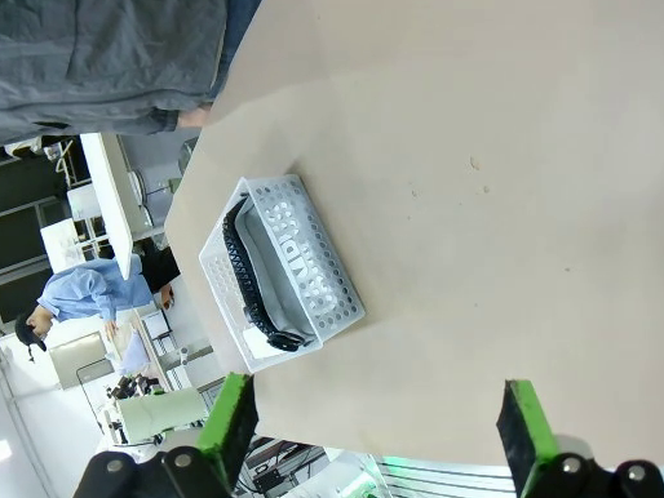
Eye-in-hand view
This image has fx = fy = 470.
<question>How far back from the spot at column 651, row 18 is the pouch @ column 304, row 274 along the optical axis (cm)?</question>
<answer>29.9 centimeters</answer>
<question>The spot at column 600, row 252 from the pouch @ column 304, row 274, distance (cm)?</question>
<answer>29.7 centimeters</answer>
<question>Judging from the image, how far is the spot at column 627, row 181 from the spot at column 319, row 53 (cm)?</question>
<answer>30.3 centimeters</answer>
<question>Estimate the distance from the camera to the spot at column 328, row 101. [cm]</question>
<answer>43.9 centimeters</answer>
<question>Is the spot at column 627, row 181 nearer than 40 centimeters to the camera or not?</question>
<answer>Yes</answer>
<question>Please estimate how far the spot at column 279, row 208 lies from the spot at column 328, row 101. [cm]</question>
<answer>12.3 centimeters</answer>
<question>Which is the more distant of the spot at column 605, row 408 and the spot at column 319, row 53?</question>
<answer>The spot at column 319, row 53</answer>
